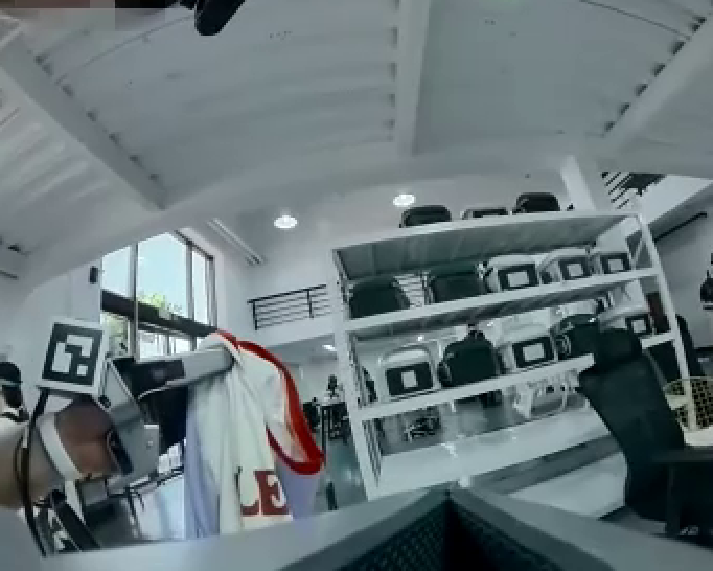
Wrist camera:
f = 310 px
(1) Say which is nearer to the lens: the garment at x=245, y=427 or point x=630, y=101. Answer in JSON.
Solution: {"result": "garment at x=245, y=427"}
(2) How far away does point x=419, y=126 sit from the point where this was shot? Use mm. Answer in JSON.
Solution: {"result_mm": 2325}
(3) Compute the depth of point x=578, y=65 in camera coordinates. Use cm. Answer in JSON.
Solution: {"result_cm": 173.6}
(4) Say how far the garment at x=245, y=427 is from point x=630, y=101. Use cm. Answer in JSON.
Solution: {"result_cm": 331.7}
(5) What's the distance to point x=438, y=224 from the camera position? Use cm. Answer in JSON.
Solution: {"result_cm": 157.2}
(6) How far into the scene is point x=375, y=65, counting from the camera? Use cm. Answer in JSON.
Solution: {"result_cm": 188.9}
